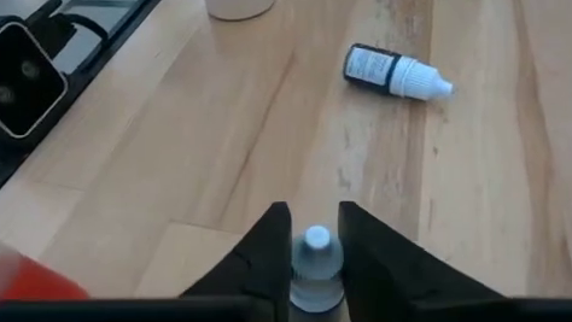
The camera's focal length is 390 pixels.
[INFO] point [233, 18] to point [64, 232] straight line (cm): 15.7
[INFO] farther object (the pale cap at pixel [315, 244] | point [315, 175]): point [315, 175]
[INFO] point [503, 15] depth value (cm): 21.6
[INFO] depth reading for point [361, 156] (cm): 16.7
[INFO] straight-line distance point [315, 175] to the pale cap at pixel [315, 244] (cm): 7.1
